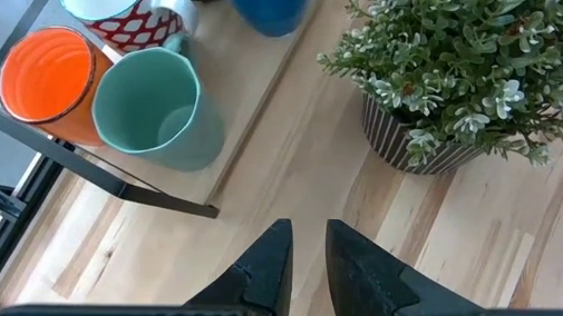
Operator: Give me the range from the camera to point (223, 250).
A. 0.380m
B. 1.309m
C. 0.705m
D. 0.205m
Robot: A.
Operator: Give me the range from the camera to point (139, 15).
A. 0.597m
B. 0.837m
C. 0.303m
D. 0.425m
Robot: C.
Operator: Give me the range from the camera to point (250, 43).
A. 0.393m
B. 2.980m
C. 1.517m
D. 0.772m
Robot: A.
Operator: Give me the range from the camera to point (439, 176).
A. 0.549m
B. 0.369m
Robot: B.
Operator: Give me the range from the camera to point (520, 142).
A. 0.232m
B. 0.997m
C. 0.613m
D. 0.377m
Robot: A.
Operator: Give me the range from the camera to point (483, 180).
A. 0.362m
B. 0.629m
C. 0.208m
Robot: A.
